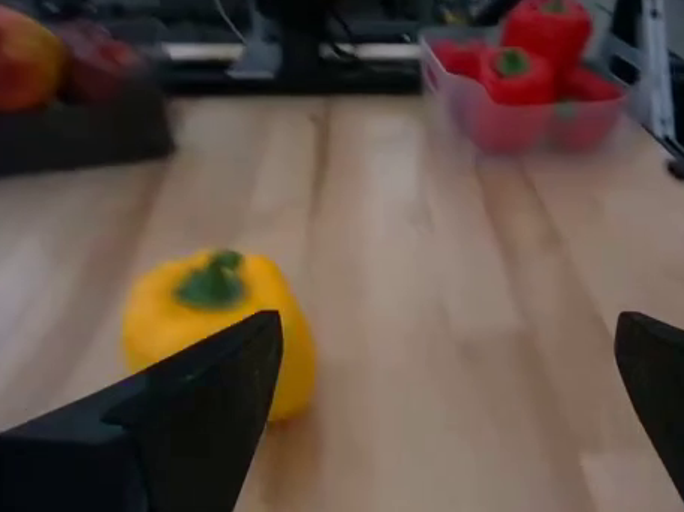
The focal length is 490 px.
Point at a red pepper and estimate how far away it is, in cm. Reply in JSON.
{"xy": [548, 26], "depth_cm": 41.2}
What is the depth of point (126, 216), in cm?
36.1
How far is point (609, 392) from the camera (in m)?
0.253
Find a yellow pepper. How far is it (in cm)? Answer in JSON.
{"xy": [205, 291], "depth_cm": 19.4}
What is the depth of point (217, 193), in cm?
38.8
